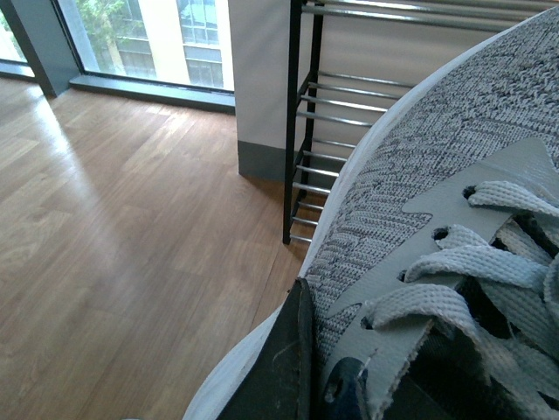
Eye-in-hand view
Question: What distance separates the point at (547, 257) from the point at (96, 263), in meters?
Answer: 0.779 metres

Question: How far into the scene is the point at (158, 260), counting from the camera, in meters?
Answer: 0.722 metres

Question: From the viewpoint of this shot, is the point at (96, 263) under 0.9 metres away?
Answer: yes

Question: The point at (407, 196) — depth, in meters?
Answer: 0.093 metres

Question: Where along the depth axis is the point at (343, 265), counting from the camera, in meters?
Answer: 0.090 metres

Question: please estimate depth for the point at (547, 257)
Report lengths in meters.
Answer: 0.076 metres

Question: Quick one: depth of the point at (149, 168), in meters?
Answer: 0.942 metres

